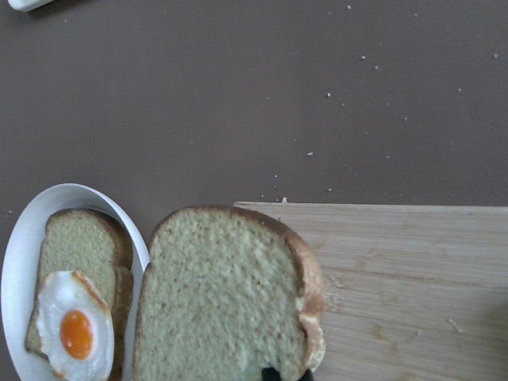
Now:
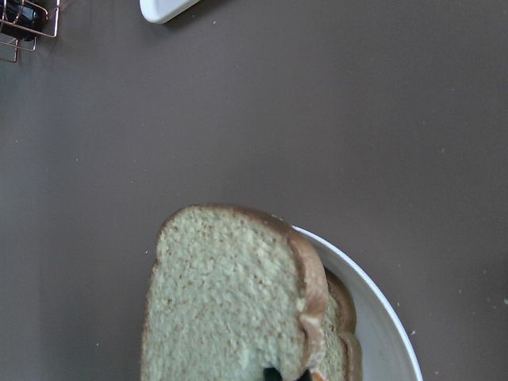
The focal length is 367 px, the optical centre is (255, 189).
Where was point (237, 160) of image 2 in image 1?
[71, 138]
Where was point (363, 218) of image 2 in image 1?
[146, 188]
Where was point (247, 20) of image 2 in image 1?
[89, 26]
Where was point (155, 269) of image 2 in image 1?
moved
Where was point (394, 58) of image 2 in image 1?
[174, 75]
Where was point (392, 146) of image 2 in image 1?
[167, 138]
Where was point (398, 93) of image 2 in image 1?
[173, 100]
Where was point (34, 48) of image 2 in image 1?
out of view
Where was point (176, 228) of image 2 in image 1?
moved
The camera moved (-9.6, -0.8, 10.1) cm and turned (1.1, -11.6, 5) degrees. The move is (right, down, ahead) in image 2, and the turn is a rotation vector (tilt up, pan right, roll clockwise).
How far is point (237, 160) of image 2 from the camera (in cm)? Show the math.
Same point in image 1: (71, 138)
Lens distortion: small
Without the rotation = (71, 138) rotated by (-1.1, 11.6, -5) degrees = (154, 161)
Shift in x = 154 - 237 = -83 px
Pixels from centre = 154 - 255 = -101 px
Depth = (focal length * move right - pixels from centre * move ahead) / shift = (367 * (-9.6) - (-101) * 10.1) / (-83) = (-3523.2 - (-1020.1)) / (-83) = -2503.1 / (-83) = 30.2 cm
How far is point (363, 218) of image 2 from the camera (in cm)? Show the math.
Same point in image 1: (146, 188)
Lens distortion: small
Without the rotation = (146, 188) rotated by (-1.1, 11.6, -5) degrees = (224, 201)
Shift in x = 224 - 363 = -139 px
Pixels from centre = 224 - 255 = -31 px
Depth = (focal length * move right - pixels from centre * move ahead) / shift = (367 * (-9.6) - (-31) * 10.1) / (-139) = (-3523.2 - (-313.1)) / (-139) = -3210.1 / (-139) = 23.1 cm
